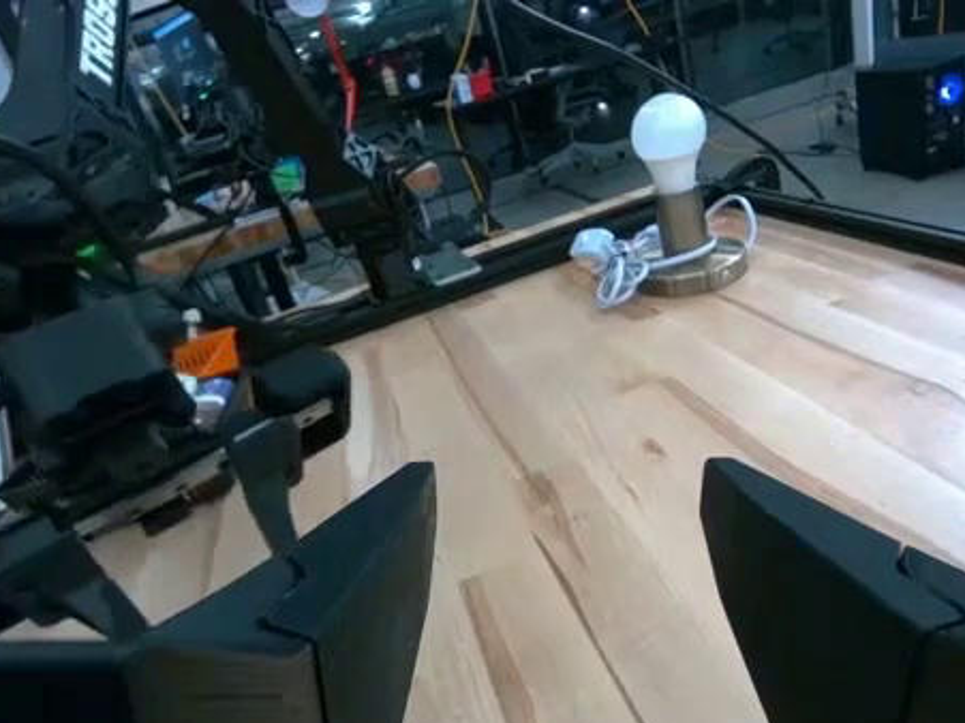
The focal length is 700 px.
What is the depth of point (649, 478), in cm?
37.2
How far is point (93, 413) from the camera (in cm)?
25.2
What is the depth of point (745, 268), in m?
0.594
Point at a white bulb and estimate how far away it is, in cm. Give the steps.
Position in the image: (666, 125)
Endpoints: (668, 95), (668, 193)
Apparent span = 193 − 95 = 98 px
True span ≈ 8.0 cm
Depth = focal length × true span ÷ apparent span = 700 × 8.0 ÷ 98 = 57.1 cm
